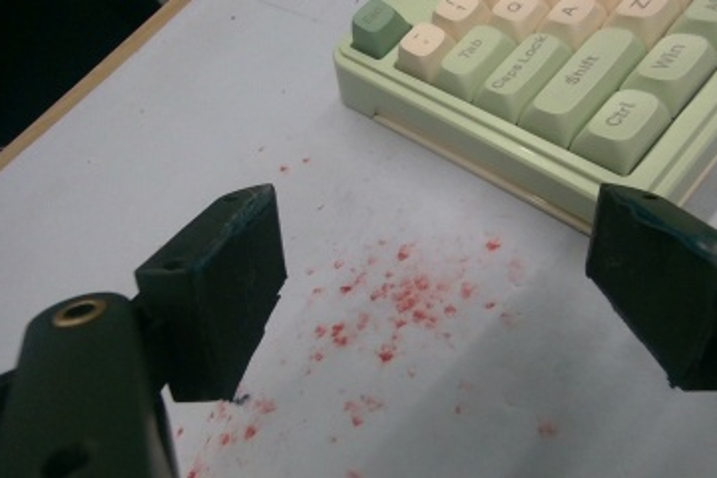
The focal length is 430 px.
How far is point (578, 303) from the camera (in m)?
0.127
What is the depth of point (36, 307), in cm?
21.8
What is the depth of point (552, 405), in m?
0.116
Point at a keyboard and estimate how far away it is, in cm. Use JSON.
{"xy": [570, 94], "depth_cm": 12.6}
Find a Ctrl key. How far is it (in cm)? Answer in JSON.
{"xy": [620, 134], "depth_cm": 11.5}
